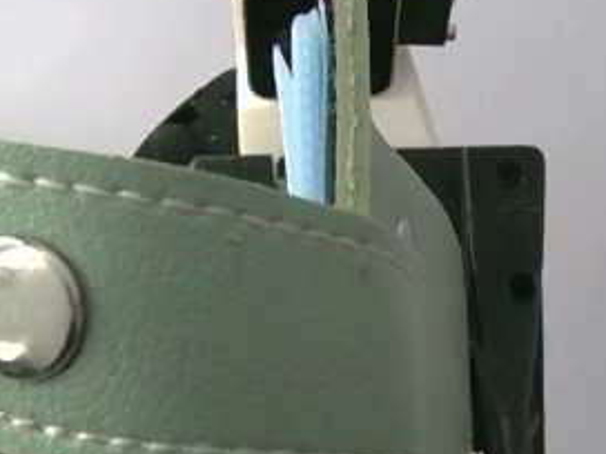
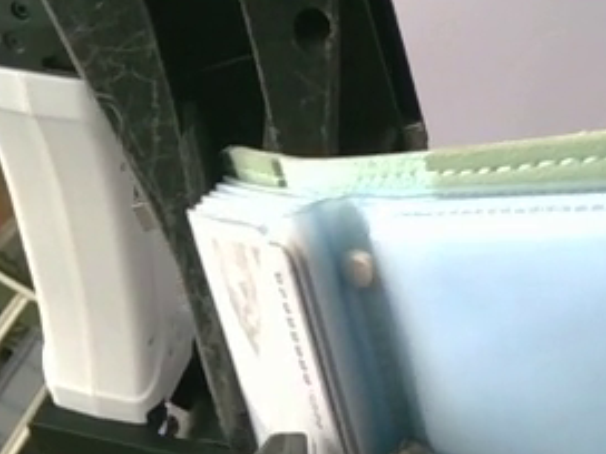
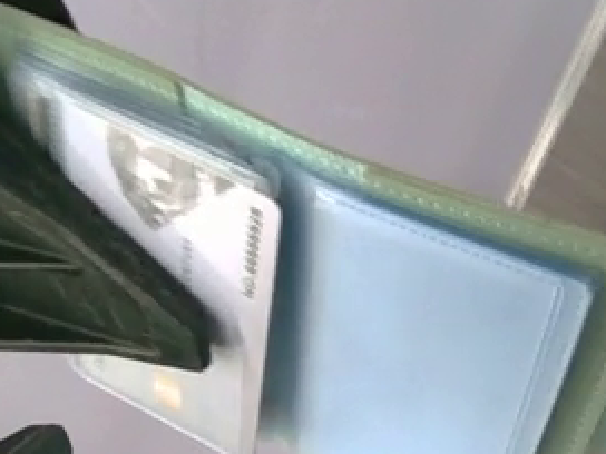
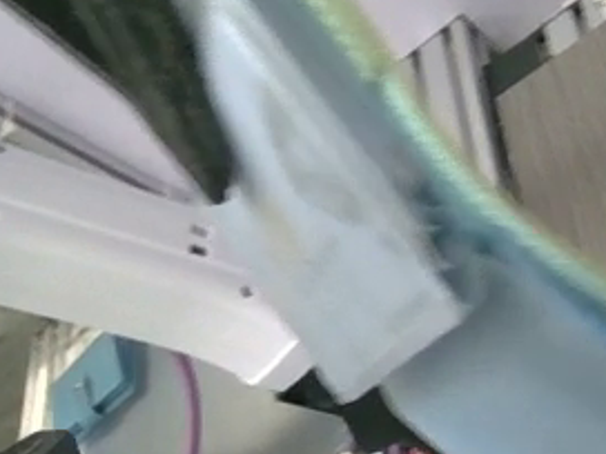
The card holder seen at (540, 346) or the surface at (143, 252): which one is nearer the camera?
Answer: card holder seen at (540, 346)
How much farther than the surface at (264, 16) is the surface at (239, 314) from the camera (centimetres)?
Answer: 28.3
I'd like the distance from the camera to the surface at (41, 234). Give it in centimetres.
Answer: 38.2
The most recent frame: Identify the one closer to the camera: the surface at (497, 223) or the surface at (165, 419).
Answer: surface at (497, 223)
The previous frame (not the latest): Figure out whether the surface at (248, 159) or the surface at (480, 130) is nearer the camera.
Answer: surface at (248, 159)
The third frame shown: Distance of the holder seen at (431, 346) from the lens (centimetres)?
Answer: 19.3
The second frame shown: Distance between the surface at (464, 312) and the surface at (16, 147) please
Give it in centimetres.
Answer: 27.6
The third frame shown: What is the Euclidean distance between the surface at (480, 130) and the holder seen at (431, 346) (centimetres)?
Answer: 55.5
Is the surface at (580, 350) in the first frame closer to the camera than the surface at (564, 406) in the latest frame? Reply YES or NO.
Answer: NO
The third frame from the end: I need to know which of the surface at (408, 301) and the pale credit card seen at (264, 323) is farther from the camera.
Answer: pale credit card seen at (264, 323)
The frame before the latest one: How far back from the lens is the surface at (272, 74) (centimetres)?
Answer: 67.2
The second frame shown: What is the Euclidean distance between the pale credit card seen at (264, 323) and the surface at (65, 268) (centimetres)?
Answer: 25.8
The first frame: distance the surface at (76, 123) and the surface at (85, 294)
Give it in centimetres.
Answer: 66.4
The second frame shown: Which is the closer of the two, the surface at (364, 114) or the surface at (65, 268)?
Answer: surface at (364, 114)
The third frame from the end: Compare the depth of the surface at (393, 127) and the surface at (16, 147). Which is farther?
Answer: surface at (16, 147)
